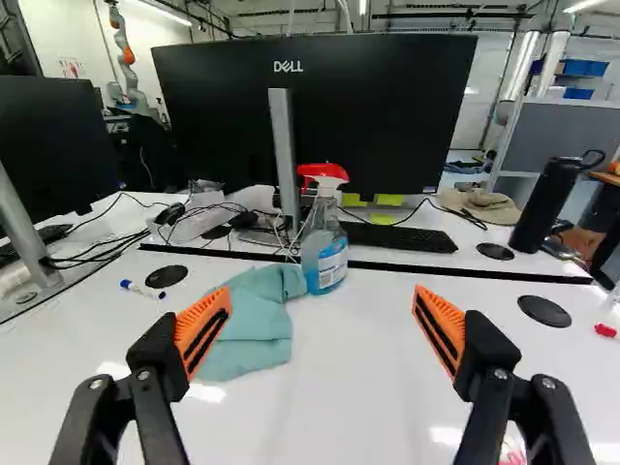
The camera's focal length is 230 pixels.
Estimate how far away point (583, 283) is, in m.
0.551
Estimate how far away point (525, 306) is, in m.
0.468
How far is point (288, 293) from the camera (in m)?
0.464
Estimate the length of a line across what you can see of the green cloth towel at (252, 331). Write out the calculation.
Real span ~ 20.3 cm
Endpoints: (241, 375), (271, 265)
Apparent span = sqrt((271 - 241)**2 + (375 - 265)**2) = 114 px
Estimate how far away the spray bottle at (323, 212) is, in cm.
46.9
